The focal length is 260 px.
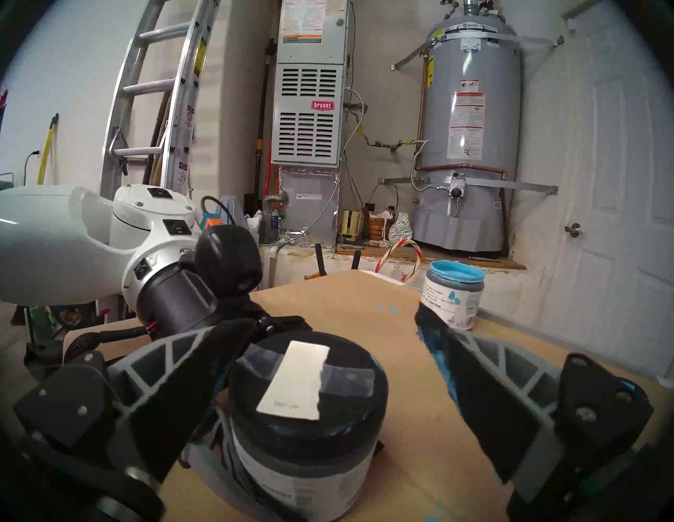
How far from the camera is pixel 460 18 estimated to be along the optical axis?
1240 mm

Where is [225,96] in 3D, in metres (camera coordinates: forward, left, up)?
(1.246, 0.569, 0.832)

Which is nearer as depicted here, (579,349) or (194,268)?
(194,268)

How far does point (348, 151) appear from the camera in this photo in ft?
6.30

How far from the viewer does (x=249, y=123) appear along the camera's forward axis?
1.57m

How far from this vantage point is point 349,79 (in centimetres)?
148.9

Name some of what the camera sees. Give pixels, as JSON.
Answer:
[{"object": "lid", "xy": [310, 387]}]

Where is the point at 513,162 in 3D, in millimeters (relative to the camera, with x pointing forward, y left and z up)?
(1414, -1087, 558)

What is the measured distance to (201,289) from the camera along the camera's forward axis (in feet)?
0.53

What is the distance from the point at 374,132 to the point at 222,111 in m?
1.11

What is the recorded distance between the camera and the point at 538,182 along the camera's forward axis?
4.350ft

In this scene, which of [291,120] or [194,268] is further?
[291,120]

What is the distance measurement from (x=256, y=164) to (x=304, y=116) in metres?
0.61

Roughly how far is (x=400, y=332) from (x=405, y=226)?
1458 mm

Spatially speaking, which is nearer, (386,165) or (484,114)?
(484,114)

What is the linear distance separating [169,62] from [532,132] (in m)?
2.09

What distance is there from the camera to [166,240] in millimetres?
188

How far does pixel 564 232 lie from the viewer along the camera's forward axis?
114.1 centimetres
